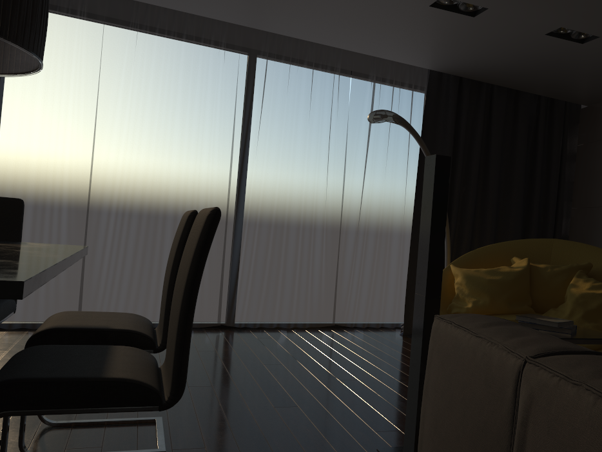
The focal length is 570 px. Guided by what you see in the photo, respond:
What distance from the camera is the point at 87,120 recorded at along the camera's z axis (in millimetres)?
4640

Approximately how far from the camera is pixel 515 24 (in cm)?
389

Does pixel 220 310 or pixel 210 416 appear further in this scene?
pixel 220 310

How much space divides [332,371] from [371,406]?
2.41ft

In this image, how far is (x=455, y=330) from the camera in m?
1.76

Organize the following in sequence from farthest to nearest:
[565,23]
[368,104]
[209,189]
[368,104]
[209,189]
[565,23]

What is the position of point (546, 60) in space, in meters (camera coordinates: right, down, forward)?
(2.07, -1.39, 4.58)

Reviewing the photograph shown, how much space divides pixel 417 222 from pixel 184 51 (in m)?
2.57

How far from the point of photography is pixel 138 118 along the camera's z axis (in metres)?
4.77

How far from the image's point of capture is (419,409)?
227 centimetres

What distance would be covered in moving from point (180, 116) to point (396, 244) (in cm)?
238

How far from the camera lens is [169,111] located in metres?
4.85

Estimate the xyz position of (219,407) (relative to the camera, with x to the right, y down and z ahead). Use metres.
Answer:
(-0.40, 0.91, 2.91)

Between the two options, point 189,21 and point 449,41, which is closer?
point 449,41

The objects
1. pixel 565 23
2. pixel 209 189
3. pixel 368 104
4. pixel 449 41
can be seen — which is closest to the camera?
pixel 565 23

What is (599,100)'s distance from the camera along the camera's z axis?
18.3 feet

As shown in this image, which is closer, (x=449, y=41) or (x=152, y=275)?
(x=449, y=41)

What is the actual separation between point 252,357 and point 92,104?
2.35 metres

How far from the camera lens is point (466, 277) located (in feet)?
13.0

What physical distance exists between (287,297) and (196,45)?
235 cm

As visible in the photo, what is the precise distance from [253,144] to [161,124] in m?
0.78

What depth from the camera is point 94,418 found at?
8.76 ft

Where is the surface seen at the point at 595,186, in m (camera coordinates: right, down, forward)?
(3.05, -0.41, 5.61)
